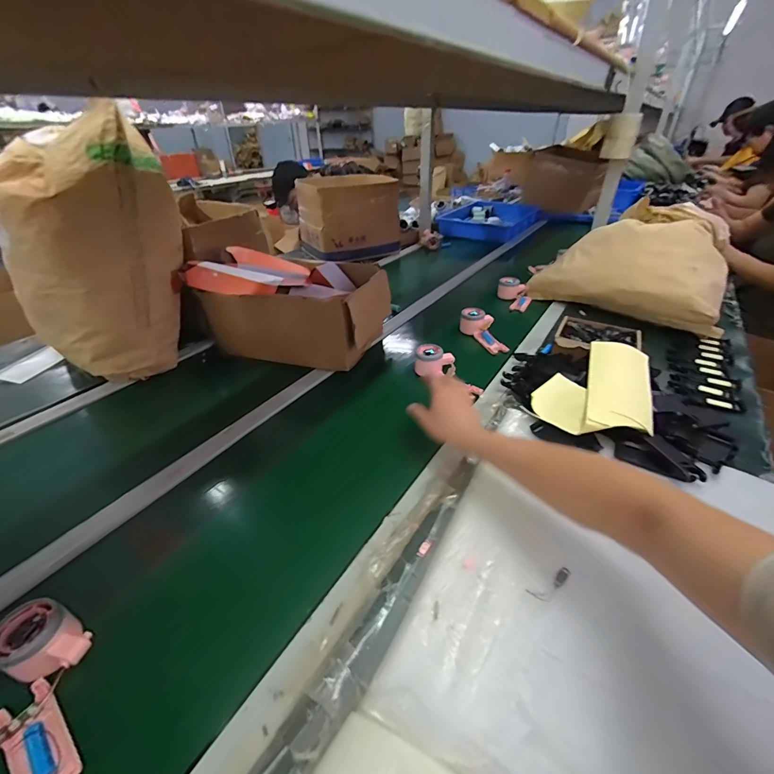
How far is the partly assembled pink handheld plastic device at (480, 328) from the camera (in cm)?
87.8
